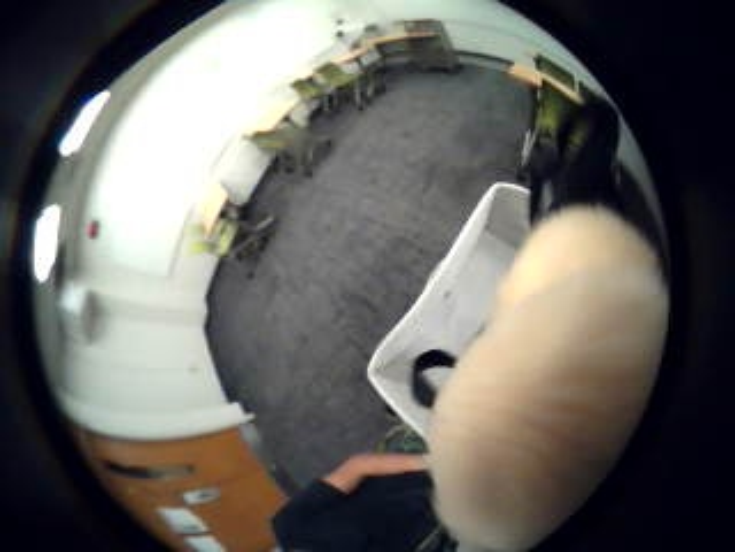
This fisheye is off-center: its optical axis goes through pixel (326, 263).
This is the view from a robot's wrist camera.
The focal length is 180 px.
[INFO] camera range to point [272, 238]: 2.28 m.
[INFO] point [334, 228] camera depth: 1.72 m.
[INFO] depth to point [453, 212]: 1.07 m.
